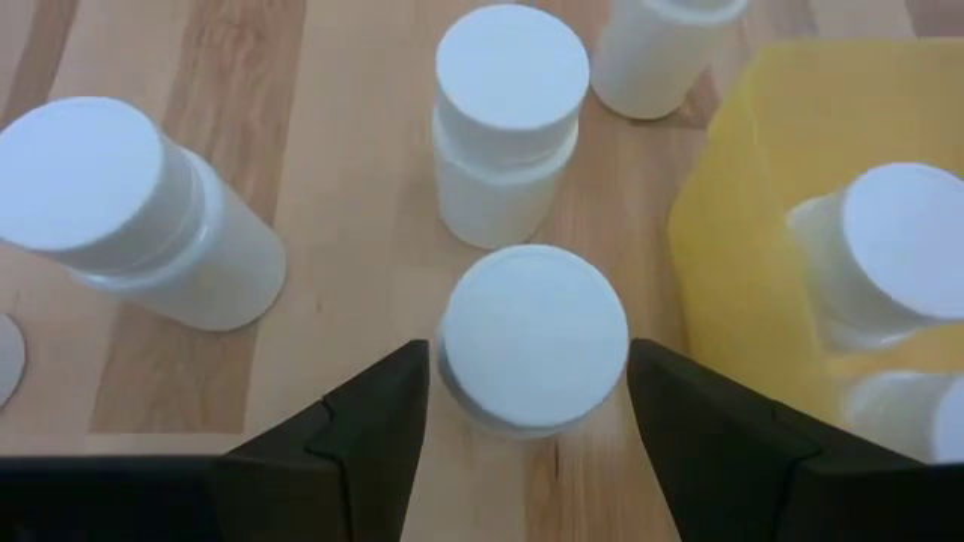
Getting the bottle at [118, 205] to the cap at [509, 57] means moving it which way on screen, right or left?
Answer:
Right
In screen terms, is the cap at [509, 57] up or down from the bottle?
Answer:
Up
